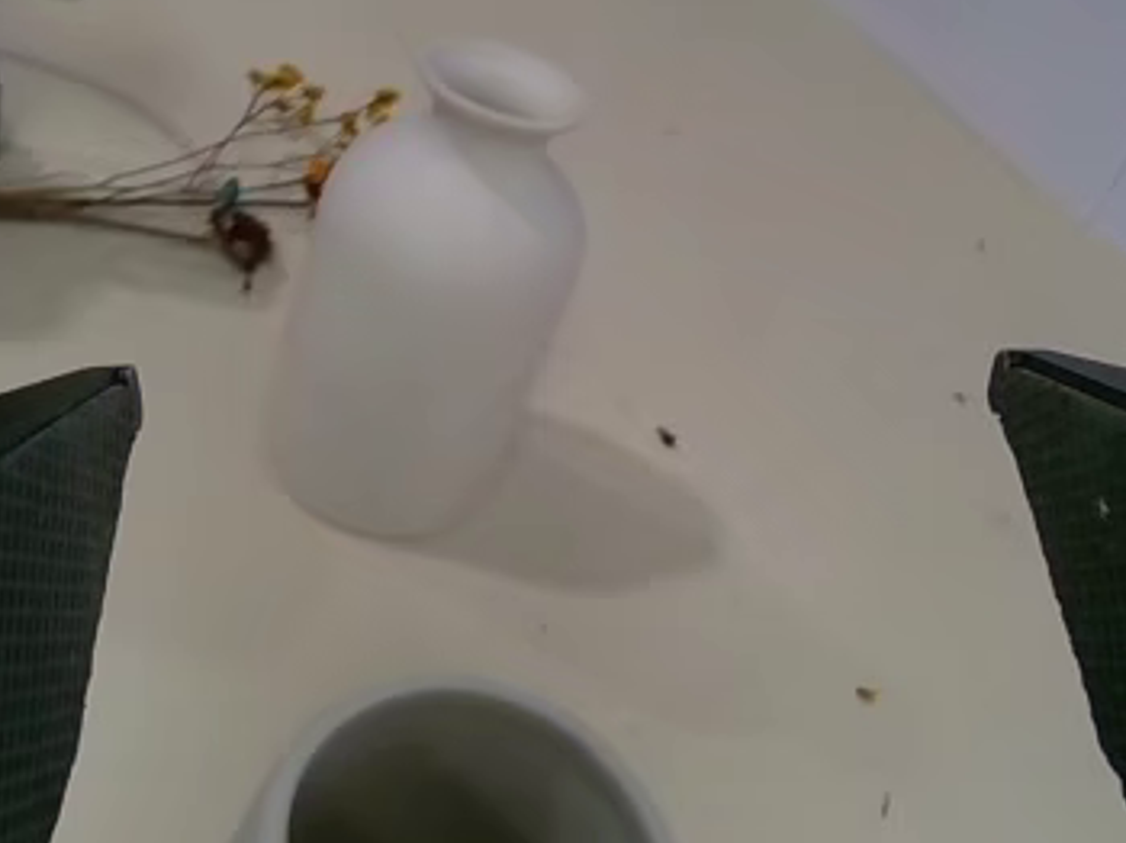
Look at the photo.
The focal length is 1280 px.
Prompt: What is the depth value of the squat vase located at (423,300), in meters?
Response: approx. 0.34 meters

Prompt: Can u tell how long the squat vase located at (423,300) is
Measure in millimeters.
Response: approx. 148 millimeters

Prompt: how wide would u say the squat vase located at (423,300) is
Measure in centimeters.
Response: approx. 7 centimeters

